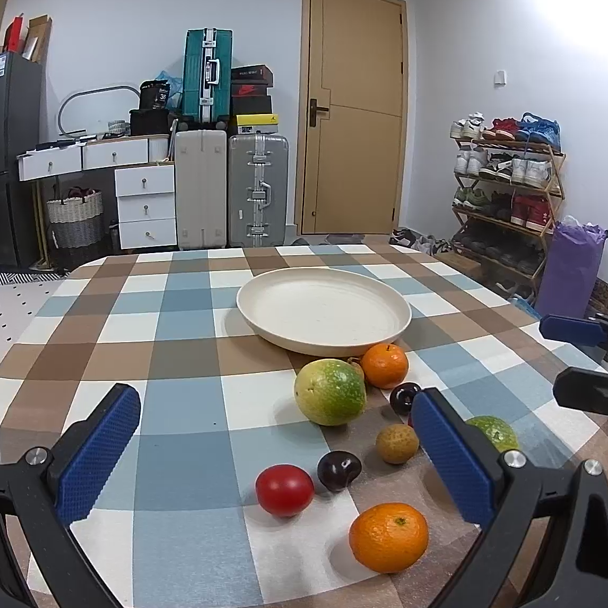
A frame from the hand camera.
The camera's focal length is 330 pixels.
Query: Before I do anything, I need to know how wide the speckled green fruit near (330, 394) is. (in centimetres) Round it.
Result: Around 5 cm, I'd say.
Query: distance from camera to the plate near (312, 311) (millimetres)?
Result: Looks like 387 mm.
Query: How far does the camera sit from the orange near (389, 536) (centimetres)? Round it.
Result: It's roughly 11 cm from the lens.
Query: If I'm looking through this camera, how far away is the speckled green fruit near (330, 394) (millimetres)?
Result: Roughly 204 mm.
